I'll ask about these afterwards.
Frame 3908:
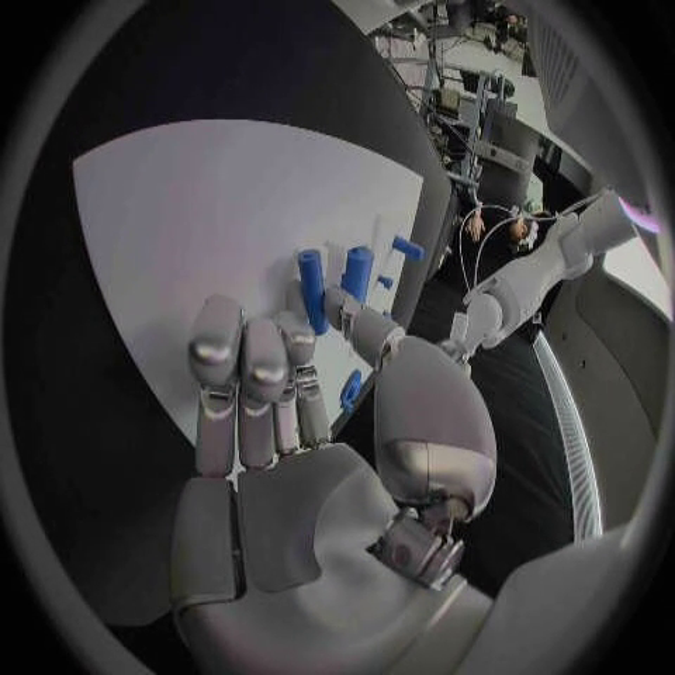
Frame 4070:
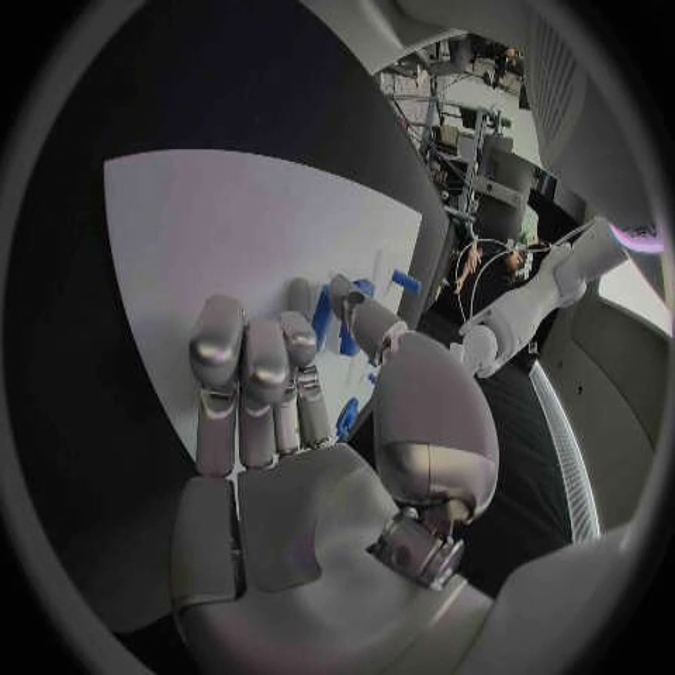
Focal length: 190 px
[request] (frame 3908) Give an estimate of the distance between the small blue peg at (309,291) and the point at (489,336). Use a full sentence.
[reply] The direct distance between the small blue peg at (309,291) and the point at (489,336) works out to 16.4 inches.
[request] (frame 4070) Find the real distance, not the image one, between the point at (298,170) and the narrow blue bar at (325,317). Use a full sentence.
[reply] The segment joining the point at (298,170) and the narrow blue bar at (325,317) has a length of 3.6 inches.
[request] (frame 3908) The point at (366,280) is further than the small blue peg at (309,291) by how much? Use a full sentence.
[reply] The camera's distance to the point at (366,280) is greater than its distance to the small blue peg at (309,291) by 1.2 inches.
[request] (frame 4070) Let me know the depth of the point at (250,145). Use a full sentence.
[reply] Looking through the camera, the point at (250,145) is about 3.0 inches away.
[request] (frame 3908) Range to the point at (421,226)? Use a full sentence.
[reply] The point at (421,226) lies at roughly 14.4 inches from the camera.
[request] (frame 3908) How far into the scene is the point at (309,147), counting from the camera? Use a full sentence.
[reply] The depth of the point at (309,147) is 4.0 inches.
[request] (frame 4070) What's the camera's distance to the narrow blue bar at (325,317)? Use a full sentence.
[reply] The distance from the camera to the narrow blue bar at (325,317) comes out to 6.2 inches.
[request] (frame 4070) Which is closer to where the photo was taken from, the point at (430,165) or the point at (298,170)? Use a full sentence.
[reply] Weighing the point at (430,165) against the point at (298,170) for camera distance, the nearer is the point at (298,170).
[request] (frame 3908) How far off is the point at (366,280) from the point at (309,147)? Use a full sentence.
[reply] distance from the point at (309,147) to the point at (366,280) is roughly 3.9 inches
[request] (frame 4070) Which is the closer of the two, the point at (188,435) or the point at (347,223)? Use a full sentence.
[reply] Between the point at (347,223) and the point at (188,435), the nearer to the camera turns out to be the point at (188,435).
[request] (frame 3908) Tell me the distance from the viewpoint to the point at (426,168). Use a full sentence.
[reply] The range from the camera to the point at (426,168) is 11.0 inches.
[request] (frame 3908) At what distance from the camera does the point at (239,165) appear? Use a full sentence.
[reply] The distance from the camera to the point at (239,165) is 3.0 inches.
